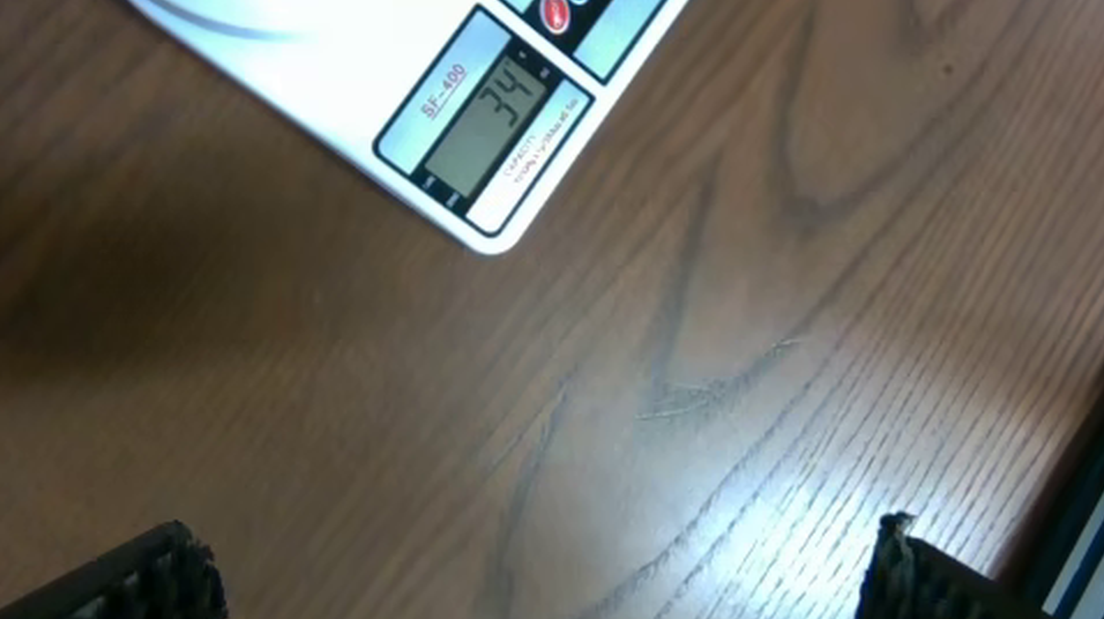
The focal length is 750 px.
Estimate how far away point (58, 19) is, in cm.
27.4
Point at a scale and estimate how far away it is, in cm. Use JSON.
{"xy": [451, 54], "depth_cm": 27.1}
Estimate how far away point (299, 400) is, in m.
0.279
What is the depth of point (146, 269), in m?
0.274
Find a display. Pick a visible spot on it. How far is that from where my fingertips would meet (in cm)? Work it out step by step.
Where the fingertips would meet: pixel (538, 578), depth ≈ 9.5 cm
Display: pixel (506, 100), depth ≈ 27.7 cm
Forward = object depth - fingertip depth = 27.7 - 9.5 = 18.2 cm
Right of the fingertips ≈ -1.4 cm
Down from the fingertips ≈ -11.2 cm
Straight-line distance = sqrt(forward^2 + right^2 + down^2) = sqrt(18.2^2 + (-1.4)^2 + (-11.2)^2) = 21.4 cm
